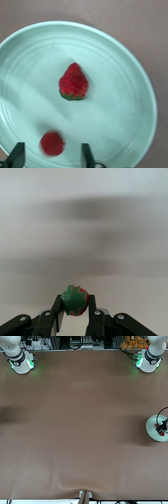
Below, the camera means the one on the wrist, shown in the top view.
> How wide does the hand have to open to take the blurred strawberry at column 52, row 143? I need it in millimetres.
29 mm
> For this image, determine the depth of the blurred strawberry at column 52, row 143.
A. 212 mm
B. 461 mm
A.
